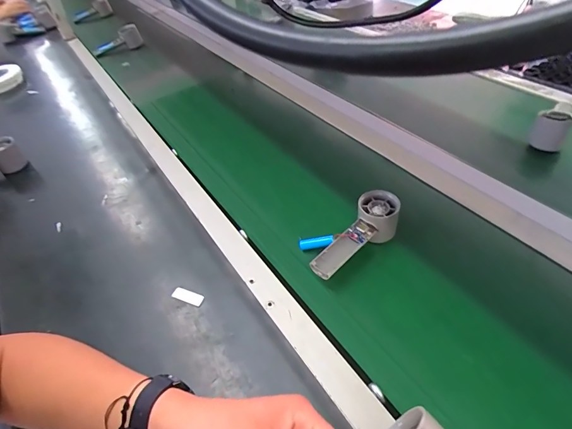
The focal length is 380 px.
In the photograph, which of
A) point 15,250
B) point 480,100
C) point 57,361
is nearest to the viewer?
point 57,361

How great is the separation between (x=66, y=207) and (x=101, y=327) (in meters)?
0.28

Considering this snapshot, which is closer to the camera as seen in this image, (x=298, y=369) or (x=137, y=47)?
(x=298, y=369)

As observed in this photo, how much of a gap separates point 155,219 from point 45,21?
108.8 centimetres

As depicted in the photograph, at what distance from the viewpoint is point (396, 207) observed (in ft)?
1.72

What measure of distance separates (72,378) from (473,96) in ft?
3.64

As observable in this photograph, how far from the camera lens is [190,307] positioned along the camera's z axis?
0.49m

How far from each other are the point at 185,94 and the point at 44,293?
0.55m

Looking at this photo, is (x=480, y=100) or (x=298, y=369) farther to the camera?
(x=480, y=100)

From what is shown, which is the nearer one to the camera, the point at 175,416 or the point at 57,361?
the point at 175,416

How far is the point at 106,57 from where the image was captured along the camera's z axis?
1.07 meters

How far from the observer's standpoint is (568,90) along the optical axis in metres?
0.76

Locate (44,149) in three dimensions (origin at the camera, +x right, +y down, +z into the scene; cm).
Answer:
(-69.3, -18.6, 108.0)

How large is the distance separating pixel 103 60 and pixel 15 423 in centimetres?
101.1

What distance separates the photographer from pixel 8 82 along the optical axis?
3.281 ft

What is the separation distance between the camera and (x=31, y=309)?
1.722ft

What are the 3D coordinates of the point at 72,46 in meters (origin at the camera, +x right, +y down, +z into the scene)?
(-0.652, -0.513, 1.148)

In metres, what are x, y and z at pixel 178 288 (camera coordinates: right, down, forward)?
(-0.145, 0.100, 0.510)

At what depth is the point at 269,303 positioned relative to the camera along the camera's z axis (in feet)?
1.59

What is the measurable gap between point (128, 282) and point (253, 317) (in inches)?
7.72

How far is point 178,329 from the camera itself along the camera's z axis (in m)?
0.47

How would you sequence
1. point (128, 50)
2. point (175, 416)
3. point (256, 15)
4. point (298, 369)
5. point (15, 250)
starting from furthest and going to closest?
point (256, 15)
point (128, 50)
point (15, 250)
point (298, 369)
point (175, 416)

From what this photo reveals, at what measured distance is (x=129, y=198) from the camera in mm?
649
